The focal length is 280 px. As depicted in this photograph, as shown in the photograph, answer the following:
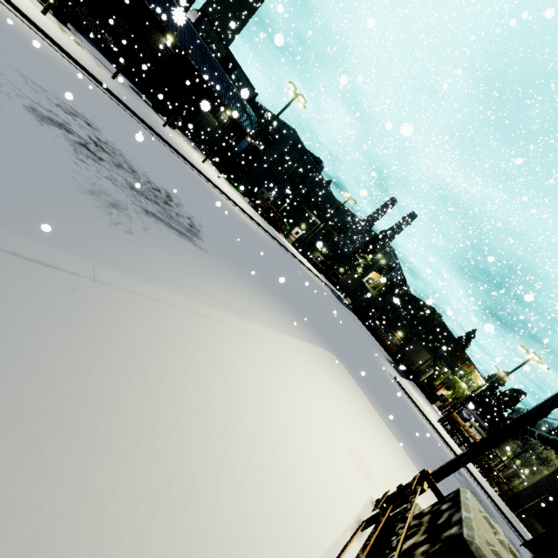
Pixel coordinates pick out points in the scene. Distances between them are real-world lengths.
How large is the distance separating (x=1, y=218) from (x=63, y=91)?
868 centimetres

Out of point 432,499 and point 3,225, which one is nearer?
point 3,225

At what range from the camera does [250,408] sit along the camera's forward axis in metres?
4.53

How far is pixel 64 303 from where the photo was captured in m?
3.16

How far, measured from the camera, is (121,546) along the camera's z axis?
81.4 inches

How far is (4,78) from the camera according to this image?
659 centimetres

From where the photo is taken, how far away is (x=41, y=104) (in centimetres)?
722

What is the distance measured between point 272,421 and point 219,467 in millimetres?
1628

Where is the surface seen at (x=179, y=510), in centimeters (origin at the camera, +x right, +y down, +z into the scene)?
(-92, 213, 256)

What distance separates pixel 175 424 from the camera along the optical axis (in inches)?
126

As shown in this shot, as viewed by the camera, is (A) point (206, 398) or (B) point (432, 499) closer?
(A) point (206, 398)

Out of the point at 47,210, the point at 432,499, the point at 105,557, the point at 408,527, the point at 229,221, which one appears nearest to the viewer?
the point at 105,557

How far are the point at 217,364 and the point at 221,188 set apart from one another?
19.4 m

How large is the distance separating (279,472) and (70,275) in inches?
153

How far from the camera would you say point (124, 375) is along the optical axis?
123 inches

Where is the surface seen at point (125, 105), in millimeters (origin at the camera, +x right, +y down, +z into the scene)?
(-8355, -9450, 15234)

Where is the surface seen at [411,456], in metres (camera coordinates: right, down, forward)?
(5.34, 7.17, 11.27)

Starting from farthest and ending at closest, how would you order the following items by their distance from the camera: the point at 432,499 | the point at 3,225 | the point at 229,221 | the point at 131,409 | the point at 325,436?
1. the point at 229,221
2. the point at 432,499
3. the point at 325,436
4. the point at 3,225
5. the point at 131,409

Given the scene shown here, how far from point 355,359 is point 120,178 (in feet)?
48.6

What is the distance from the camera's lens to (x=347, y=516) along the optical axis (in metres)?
4.54

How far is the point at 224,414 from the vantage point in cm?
395

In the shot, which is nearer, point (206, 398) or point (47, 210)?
point (206, 398)

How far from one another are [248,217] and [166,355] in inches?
834
